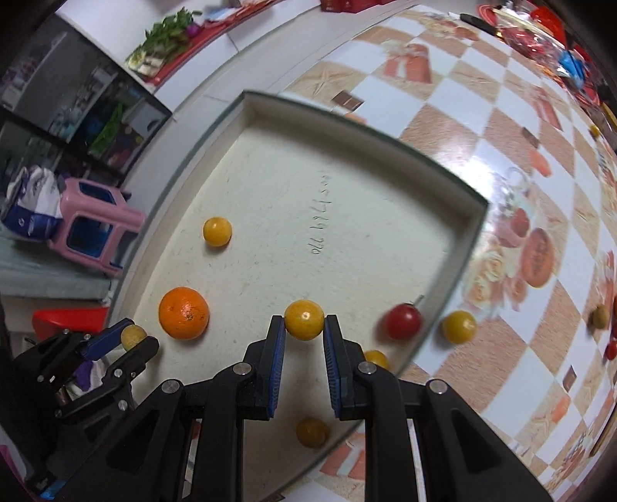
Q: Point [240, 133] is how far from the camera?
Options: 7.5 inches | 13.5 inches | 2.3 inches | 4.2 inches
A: 7.5 inches
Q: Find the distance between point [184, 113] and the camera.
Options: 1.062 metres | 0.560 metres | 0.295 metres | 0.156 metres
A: 1.062 metres
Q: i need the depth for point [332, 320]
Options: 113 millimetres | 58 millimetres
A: 113 millimetres
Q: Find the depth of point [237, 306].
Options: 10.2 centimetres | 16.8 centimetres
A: 16.8 centimetres
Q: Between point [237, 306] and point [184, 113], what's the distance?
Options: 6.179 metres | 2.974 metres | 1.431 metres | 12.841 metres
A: 1.431 metres
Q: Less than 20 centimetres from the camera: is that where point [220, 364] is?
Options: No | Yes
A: Yes
